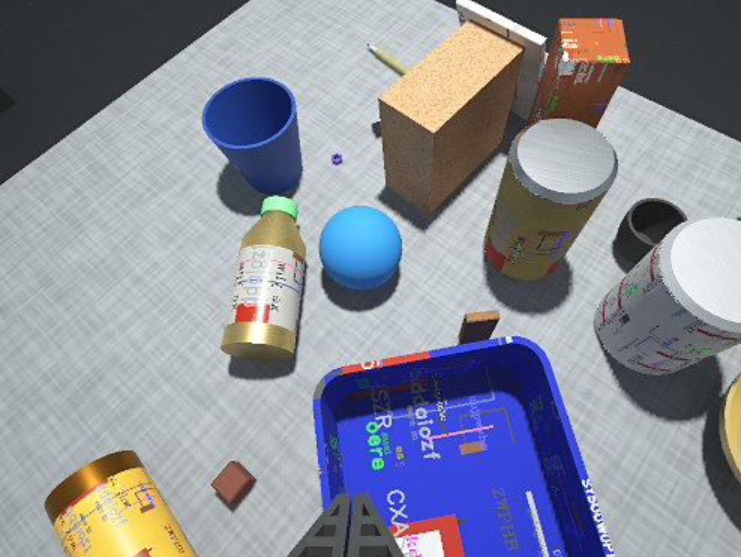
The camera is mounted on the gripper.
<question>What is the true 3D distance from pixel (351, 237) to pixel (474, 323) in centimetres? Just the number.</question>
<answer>11</answer>
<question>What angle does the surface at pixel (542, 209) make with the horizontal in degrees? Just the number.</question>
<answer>90</answer>
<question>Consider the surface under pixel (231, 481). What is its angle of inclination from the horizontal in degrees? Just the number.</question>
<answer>1</answer>
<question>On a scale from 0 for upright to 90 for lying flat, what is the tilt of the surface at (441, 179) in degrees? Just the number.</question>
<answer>0</answer>
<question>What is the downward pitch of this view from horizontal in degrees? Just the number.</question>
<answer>65</answer>
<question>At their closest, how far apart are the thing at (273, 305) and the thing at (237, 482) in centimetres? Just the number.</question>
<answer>7</answer>
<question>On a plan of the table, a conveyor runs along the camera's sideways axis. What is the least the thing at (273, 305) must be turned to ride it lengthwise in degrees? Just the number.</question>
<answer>87</answer>
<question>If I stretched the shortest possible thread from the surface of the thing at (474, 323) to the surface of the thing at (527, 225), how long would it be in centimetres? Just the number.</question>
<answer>5</answer>
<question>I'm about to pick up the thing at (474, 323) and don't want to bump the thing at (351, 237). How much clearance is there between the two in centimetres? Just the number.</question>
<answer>7</answer>
